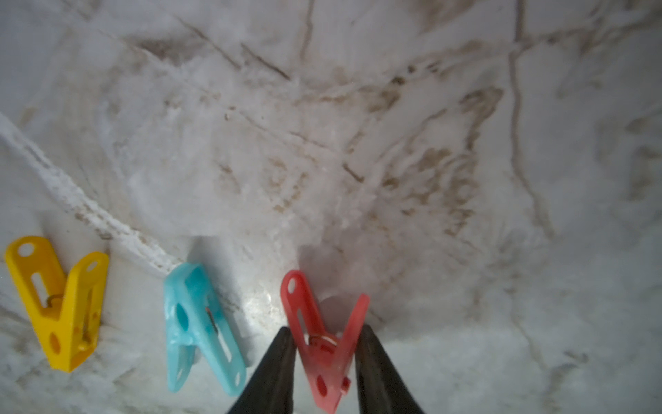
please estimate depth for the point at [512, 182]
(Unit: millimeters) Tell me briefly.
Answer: Close to 74 mm.
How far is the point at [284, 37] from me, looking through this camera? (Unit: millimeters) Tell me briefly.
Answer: Its depth is about 68 mm.
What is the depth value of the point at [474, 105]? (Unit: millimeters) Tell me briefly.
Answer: 69 mm from the camera.
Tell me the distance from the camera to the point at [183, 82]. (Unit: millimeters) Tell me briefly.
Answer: 74 mm, roughly.
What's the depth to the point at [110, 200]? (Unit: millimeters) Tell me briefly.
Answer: The camera is 88 mm from the point at [110, 200].
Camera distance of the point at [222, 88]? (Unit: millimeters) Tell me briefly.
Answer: Its depth is about 74 mm.
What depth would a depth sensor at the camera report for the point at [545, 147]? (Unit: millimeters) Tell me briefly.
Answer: 71 mm or so.
